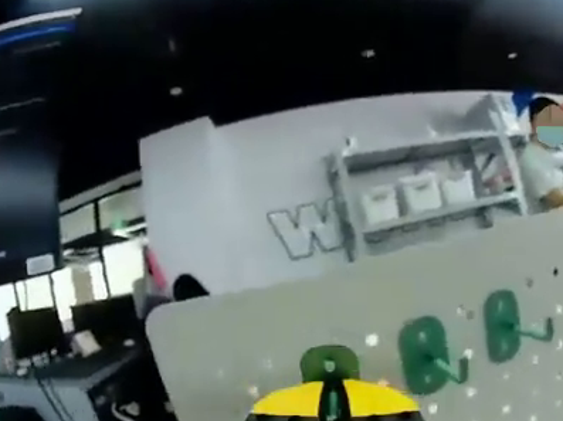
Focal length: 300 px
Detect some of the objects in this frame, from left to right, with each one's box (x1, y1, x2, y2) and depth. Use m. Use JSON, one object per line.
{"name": "black computer monitor", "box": [71, 295, 145, 349], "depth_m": 2.489}
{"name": "white letter w sign", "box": [267, 198, 343, 259], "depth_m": 2.612}
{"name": "metal shelf", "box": [343, 130, 501, 173], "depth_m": 2.338}
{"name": "white storage bin", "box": [360, 184, 400, 225], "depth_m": 2.098}
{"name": "metal shelf", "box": [363, 191, 519, 237], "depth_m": 2.235}
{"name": "white storage bin", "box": [400, 172, 442, 214], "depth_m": 2.106}
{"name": "white storage bin", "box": [441, 170, 476, 206], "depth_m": 2.224}

